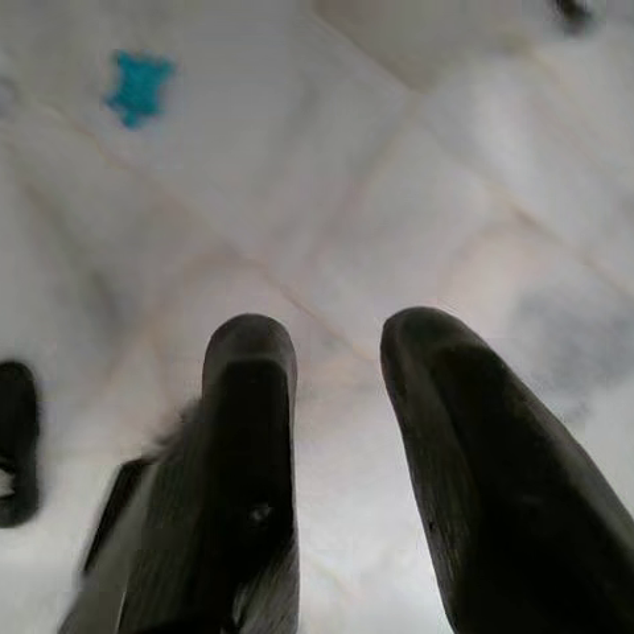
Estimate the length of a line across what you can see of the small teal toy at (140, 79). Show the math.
Real span ≈ 9.0 cm
Endpoints: (131, 126), (145, 54)
Apparent span = √((145 - 131)² + (126 - 54)²) = 73 px
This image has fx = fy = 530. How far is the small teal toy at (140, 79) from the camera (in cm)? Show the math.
Depth = focal length · real span / apparent span = 530 · 9.0 / 73 = 65.3 cm
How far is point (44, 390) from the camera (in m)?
0.65
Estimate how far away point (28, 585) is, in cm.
64.6
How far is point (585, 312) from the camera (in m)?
0.64
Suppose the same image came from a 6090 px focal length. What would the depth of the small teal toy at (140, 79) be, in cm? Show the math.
Depth = focal length · real span / apparent span = 6090 · 9.0 / 73 = 750.8 cm
